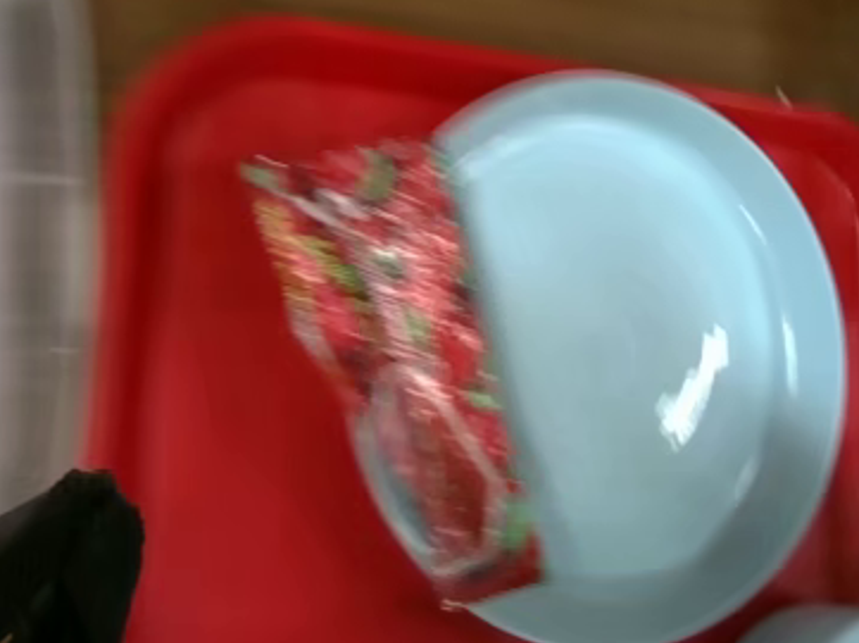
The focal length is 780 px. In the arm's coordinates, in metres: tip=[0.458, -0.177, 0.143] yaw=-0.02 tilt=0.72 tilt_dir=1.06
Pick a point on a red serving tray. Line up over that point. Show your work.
Red serving tray: at (281, 579)
Going straight down, the gripper lands at: (312, 426)
Gap right in the picture ≈ -0.007 m
Gap up in the picture ≈ -0.043 m
Picture right, in the arm's axes = (cos(yaw), sin(yaw)) = (cos(-0.02), sin(-0.02)) = (1.000, -0.020)
Picture up, in the arm's axes = (-sin(yaw), cos(yaw)) = (0.020, 1.000)
Move = gap right × picture right + gap up × picture up = -0.007 × (1.000, -0.020) + (-0.043) × (0.020, 1.000) = (-0.008, -0.043) m
Goal = tip + move = (0.458, -0.177) + (-0.008, -0.043) = (0.450, -0.220) m
Distance to move = √((-0.008)² + (-0.043)²) = 0.044 m
Lined up before moving (within 0.02 m)? 0.044 ≥ 0.02, so no
